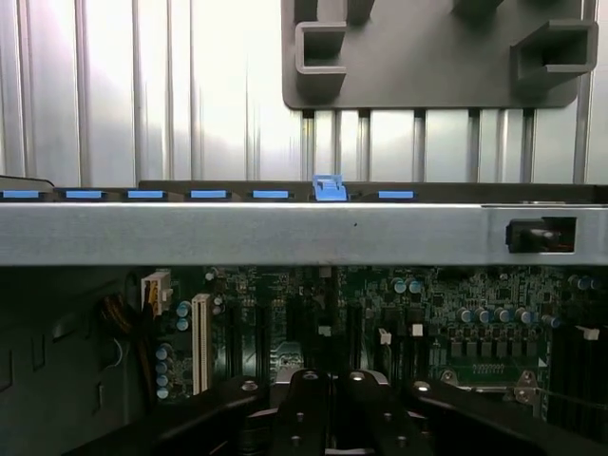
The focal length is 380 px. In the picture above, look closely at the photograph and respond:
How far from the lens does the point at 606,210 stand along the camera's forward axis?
10.2cm

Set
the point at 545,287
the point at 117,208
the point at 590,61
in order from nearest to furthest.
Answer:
1. the point at 117,208
2. the point at 590,61
3. the point at 545,287

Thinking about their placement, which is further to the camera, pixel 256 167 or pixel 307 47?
pixel 256 167

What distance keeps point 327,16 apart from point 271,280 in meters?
0.19

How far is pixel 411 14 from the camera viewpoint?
0.851 feet

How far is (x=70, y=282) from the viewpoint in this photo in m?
0.17

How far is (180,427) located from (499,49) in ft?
0.98

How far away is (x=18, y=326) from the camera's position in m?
0.14

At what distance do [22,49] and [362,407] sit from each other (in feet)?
1.06

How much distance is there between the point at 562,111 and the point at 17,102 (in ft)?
1.29

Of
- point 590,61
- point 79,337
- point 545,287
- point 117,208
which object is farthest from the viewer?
point 545,287

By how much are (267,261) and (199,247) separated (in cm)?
1.9

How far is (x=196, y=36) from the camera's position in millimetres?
264

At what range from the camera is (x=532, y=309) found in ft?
0.84

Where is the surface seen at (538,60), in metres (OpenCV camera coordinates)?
(0.162, -0.119, 0.255)

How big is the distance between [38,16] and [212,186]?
0.576 feet

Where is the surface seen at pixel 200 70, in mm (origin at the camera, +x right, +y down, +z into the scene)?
(-73, -116, 266)

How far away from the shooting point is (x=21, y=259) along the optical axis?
10.1cm

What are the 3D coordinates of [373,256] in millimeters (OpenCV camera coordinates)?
(19, 7, 102)

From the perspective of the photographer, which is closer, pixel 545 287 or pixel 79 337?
pixel 79 337

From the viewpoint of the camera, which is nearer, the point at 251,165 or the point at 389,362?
the point at 389,362

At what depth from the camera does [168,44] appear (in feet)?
0.87

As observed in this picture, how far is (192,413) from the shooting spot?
3.40 inches
